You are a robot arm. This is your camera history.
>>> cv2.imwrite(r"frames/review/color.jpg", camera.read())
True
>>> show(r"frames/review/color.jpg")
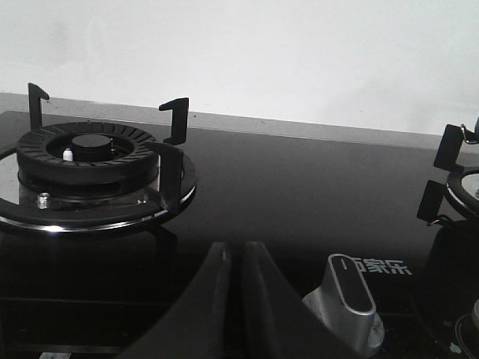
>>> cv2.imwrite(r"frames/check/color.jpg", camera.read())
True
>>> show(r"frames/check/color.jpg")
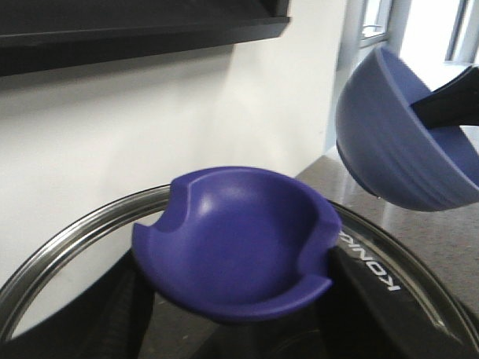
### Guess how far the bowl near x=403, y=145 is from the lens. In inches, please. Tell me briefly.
I'd estimate 10.7 in.

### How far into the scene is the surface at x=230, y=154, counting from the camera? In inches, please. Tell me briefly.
22.0 in from the camera.

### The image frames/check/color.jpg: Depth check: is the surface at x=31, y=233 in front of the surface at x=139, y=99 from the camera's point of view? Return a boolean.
true

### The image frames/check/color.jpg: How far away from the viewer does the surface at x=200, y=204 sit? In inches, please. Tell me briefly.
About 5.1 in from the camera.

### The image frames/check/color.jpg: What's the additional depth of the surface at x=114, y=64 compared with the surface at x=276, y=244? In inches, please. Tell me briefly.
That's about 9.0 in.

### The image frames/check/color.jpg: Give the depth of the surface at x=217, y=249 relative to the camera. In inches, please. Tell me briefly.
4.7 in.

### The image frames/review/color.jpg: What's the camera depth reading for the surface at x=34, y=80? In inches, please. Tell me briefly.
22.3 in or so.

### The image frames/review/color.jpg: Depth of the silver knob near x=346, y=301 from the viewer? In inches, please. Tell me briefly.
7.1 in or so.

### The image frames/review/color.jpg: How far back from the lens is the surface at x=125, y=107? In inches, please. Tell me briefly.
The surface at x=125, y=107 sits about 22.6 in away.

